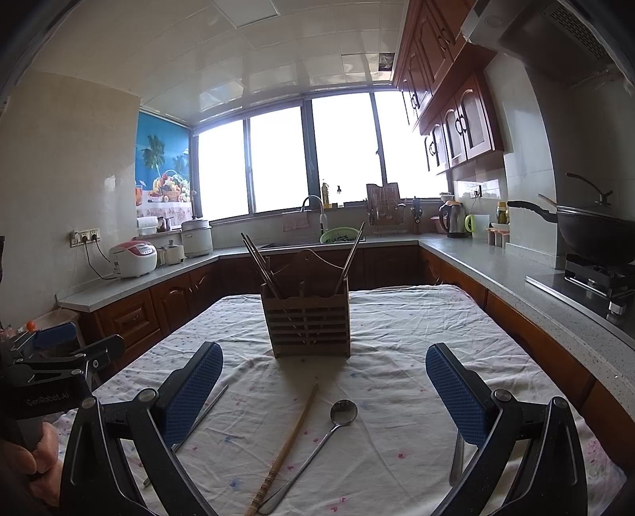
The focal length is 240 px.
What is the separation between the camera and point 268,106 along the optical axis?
2.030m

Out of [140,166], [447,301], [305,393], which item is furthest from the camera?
[140,166]

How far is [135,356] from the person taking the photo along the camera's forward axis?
875 millimetres

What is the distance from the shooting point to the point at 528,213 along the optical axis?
2.176 feet

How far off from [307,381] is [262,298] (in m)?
0.153

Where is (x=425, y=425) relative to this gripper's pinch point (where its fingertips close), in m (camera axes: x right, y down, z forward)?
(0.119, 0.142, 0.097)

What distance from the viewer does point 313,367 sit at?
380 millimetres

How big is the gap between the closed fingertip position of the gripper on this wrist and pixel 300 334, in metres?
0.290

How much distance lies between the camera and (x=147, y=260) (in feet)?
3.819

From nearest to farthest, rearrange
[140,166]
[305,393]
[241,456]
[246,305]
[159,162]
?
[241,456]
[305,393]
[246,305]
[140,166]
[159,162]

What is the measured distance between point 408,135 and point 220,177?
1.954m

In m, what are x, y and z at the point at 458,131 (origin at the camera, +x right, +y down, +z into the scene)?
(0.755, -0.784, 1.039)

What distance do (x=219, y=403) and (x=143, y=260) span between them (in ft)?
4.073

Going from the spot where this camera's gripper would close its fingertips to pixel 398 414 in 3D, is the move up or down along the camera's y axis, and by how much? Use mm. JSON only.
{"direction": "down", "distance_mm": 138}

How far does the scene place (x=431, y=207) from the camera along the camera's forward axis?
1779mm

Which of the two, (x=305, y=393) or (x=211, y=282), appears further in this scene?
(x=211, y=282)

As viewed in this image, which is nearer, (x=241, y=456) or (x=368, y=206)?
(x=241, y=456)

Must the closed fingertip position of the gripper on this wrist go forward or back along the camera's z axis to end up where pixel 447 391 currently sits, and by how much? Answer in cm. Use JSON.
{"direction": "back", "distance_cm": 4.9}

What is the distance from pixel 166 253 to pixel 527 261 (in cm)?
197.0

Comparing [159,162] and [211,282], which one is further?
[159,162]

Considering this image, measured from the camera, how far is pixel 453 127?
1.130 metres

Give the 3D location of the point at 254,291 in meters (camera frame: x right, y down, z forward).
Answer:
(-0.483, 0.134, 1.686)

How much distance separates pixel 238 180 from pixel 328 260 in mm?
1445

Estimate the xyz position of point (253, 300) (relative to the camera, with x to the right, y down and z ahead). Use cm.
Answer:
(-21.9, 8.9, 75.0)

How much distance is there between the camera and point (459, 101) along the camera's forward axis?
0.917 meters

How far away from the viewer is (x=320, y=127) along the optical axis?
2060 millimetres

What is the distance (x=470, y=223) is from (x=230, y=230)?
2.043m
